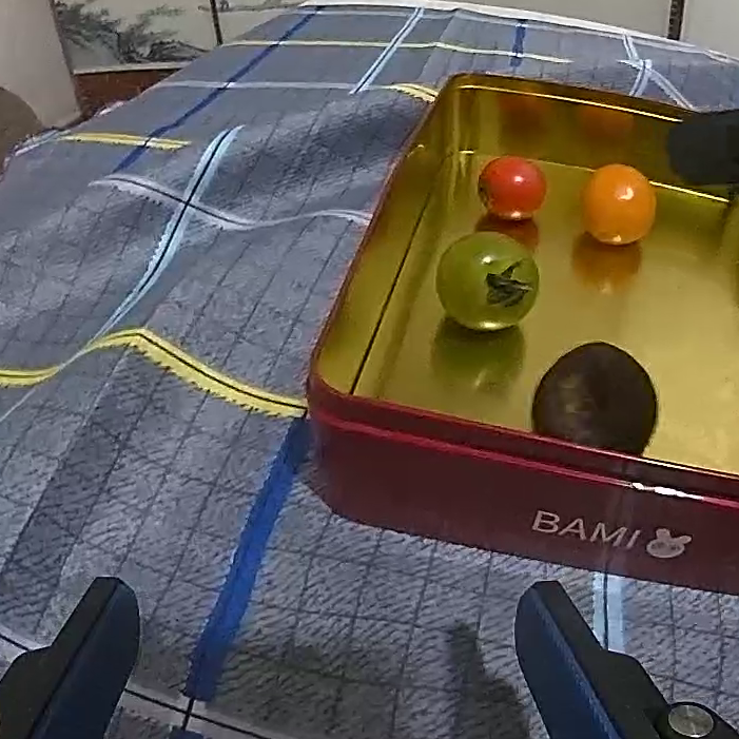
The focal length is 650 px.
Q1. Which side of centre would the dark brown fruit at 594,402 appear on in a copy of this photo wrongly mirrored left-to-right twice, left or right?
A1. right

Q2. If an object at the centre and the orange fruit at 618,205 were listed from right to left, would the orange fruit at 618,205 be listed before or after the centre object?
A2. before

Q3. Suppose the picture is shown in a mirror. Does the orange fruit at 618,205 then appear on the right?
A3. no

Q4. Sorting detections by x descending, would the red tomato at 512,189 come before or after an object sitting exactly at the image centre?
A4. before

